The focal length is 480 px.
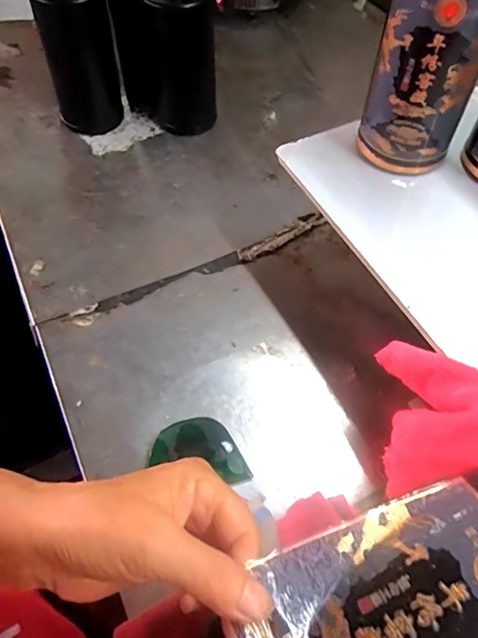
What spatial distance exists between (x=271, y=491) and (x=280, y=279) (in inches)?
8.16

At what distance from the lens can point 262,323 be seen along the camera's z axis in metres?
0.466

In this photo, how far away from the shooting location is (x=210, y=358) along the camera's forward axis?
17.31 inches

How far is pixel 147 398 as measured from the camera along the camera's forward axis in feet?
1.370

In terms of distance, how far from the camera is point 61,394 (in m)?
0.424

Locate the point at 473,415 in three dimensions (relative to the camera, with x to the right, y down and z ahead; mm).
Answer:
(132, 54, 273)

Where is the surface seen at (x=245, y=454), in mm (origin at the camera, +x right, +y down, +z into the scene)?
(5, 107, 399)

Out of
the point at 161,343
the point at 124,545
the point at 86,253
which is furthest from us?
the point at 86,253

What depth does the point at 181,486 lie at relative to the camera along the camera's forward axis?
244 mm

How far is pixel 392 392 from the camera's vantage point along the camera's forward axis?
1.376ft

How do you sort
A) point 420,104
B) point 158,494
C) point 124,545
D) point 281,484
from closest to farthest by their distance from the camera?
point 124,545, point 158,494, point 420,104, point 281,484

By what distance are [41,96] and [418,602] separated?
674mm

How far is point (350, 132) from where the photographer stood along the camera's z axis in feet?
1.425

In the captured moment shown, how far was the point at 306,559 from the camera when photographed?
0.790 ft

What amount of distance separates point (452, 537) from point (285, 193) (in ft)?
1.382

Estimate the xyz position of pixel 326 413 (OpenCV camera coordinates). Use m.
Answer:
(0.076, 0.079, 0.419)

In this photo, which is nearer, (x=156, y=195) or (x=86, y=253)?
(x=86, y=253)

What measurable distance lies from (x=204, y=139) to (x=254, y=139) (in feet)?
0.212

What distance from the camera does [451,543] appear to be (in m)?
0.230

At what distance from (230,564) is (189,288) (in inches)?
12.10

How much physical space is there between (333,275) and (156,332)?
18.9 cm

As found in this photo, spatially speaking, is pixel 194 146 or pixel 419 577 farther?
pixel 194 146

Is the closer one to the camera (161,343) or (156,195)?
(161,343)
